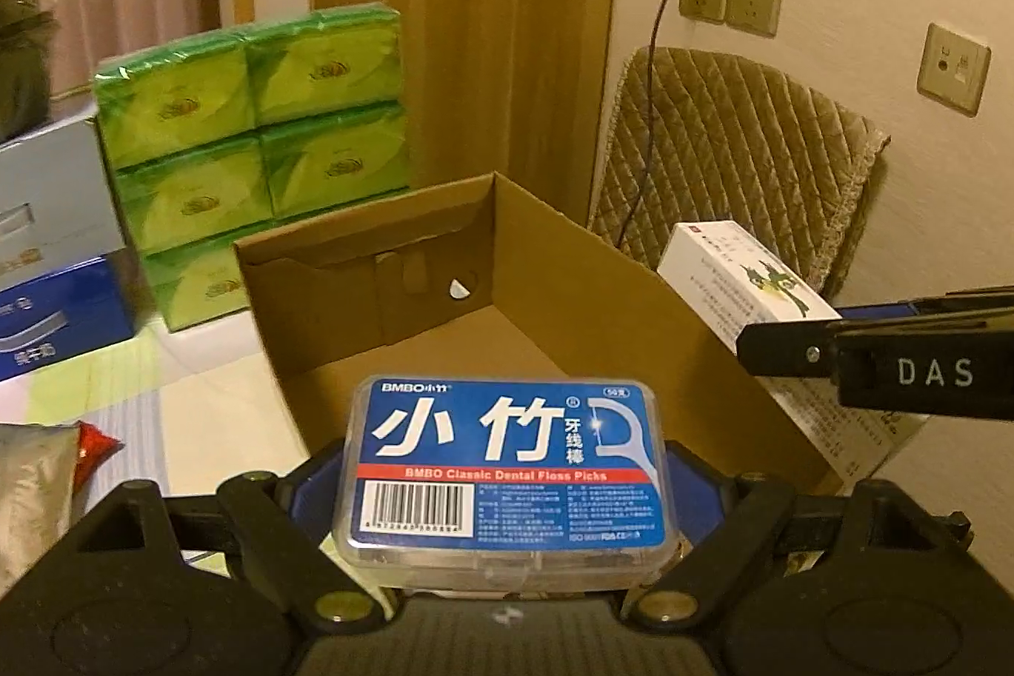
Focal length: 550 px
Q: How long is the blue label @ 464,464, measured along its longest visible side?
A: approximately 0.073 m
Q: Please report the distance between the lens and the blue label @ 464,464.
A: approximately 0.128 m
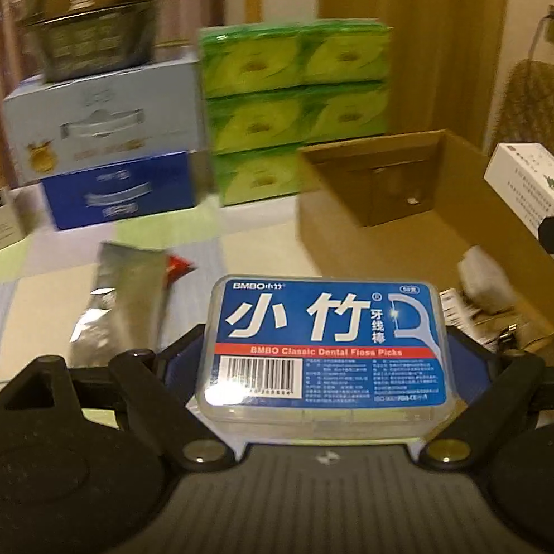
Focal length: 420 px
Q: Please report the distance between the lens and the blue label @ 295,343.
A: approximately 0.129 m
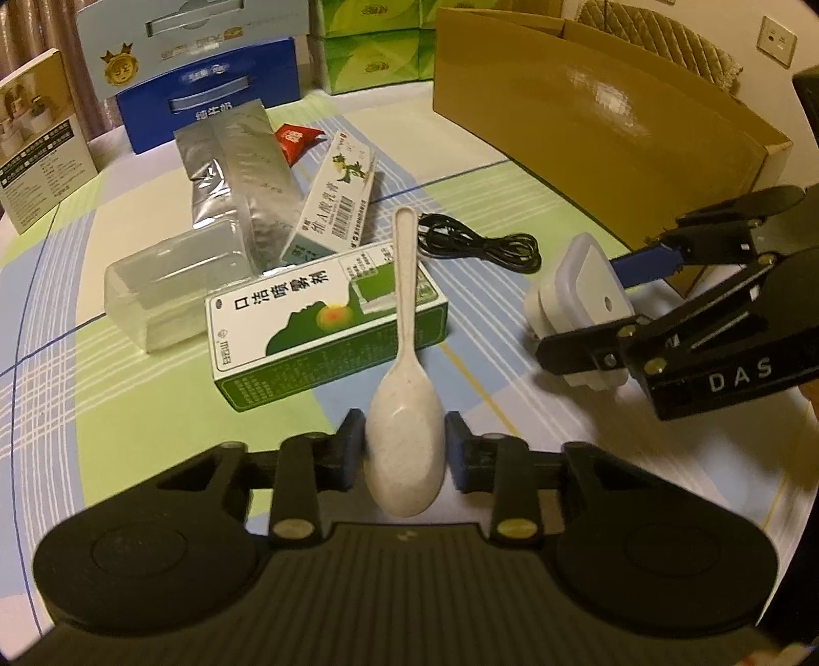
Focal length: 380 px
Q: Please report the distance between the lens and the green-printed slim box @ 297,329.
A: approximately 0.169 m
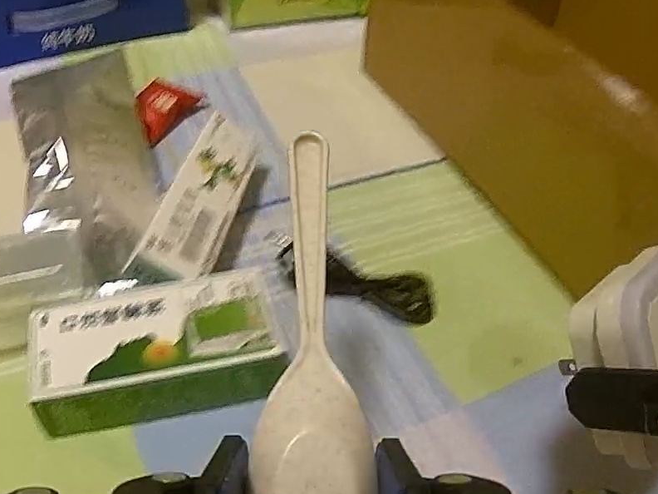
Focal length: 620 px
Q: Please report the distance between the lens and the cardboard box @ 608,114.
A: approximately 0.268 m
